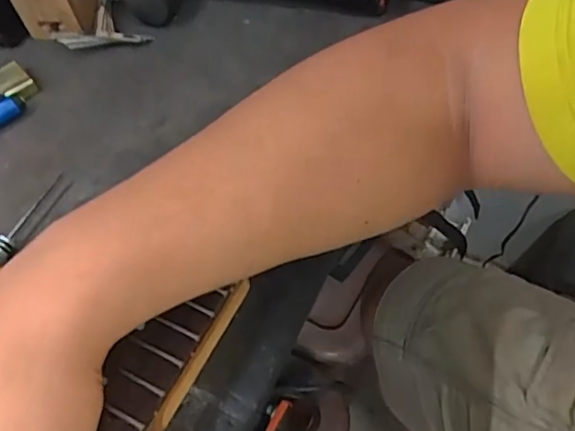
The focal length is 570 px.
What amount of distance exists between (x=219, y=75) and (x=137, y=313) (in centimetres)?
23.0

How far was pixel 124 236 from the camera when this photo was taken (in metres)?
0.25

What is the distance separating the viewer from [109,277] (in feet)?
0.81

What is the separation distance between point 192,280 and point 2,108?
0.808 feet

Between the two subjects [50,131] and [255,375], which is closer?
[255,375]

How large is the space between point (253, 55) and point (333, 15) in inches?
2.91

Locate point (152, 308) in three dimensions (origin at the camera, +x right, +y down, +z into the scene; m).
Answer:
(-0.063, 0.043, 0.263)

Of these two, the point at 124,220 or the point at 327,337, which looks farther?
the point at 327,337

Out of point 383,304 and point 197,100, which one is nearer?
point 197,100

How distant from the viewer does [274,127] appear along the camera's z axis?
28.7cm

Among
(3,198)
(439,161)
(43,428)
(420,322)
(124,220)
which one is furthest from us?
(420,322)

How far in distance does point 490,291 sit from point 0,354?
1.446 feet

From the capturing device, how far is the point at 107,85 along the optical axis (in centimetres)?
42.9

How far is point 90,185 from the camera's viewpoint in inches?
15.13

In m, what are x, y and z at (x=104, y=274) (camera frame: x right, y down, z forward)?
(-0.080, 0.026, 0.246)

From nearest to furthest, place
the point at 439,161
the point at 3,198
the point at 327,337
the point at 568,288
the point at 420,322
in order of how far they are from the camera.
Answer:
the point at 439,161 < the point at 3,198 < the point at 420,322 < the point at 327,337 < the point at 568,288

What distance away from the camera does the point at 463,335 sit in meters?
0.53

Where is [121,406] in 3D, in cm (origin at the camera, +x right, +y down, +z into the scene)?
(-7.9, 9.1, 27.2)

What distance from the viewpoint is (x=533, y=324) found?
0.50 meters

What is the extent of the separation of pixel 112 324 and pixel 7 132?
23.8 centimetres

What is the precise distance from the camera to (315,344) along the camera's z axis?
2.216ft

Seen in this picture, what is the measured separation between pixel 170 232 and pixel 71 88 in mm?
235

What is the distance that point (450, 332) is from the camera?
0.53 metres
